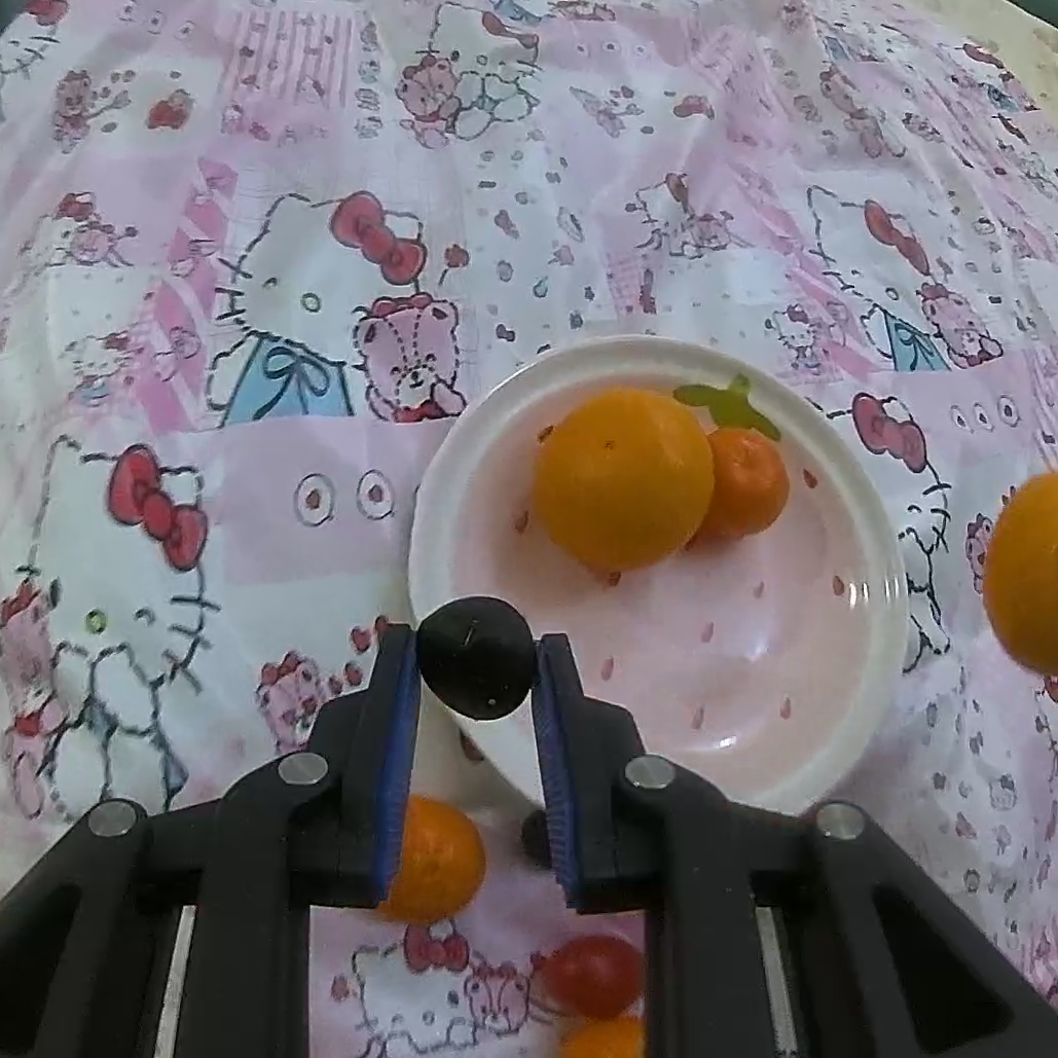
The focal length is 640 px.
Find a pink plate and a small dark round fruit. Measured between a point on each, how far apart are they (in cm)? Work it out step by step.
Pink plate: at (777, 757), depth ≈ 19.6 cm
Small dark round fruit: at (474, 658), depth ≈ 11.1 cm
Difference in the image plane ≈ 12.9 cm
Depth difference = 19.6 - 11.1 = 8.5 cm
Distance = √(difference in the image plane² + depth difference²) = √(12.9² + 8.5²) = 15.4 cm
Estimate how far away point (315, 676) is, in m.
0.203
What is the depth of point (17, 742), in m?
0.169
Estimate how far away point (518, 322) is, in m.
0.265
